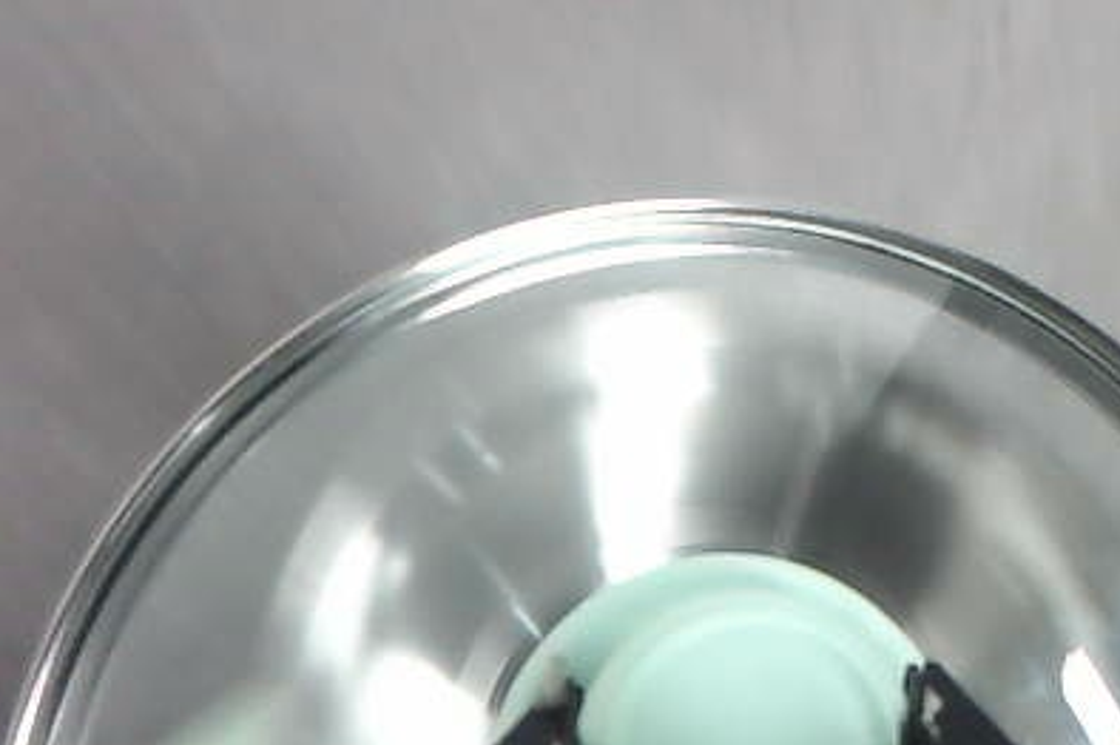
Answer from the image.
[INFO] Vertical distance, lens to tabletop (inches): 14
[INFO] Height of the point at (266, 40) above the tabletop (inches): 0
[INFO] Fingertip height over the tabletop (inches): 9
